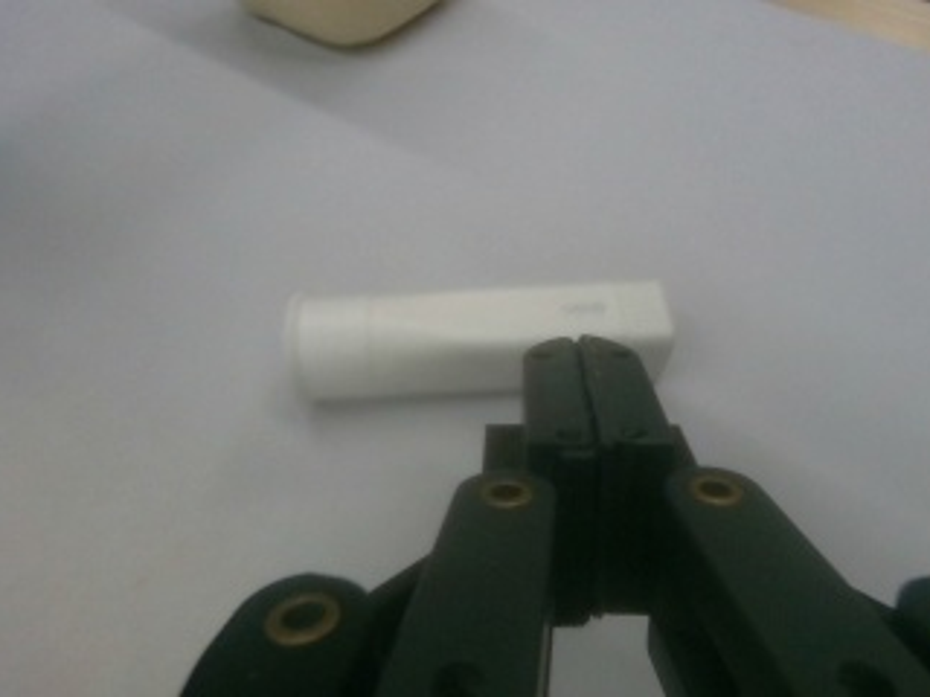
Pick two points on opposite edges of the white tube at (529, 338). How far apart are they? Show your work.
True size ~ 8.8 cm
Endpoints: (289, 349), (672, 332)
Size in pixels = sqrt((672 - 289)**2 + (349 - 332)**2) = 383 px
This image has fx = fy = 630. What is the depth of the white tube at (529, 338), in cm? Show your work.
Distance = focal length * true size / size in pixels = 630 * 8.8 / 383 = 14.5 cm
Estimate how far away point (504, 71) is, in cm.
24.8
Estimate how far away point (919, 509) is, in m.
0.145
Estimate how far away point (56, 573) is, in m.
0.133
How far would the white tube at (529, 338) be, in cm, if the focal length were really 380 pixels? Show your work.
Distance = focal length * true size / size in pixels = 380 * 8.8 / 383 = 8.7 cm
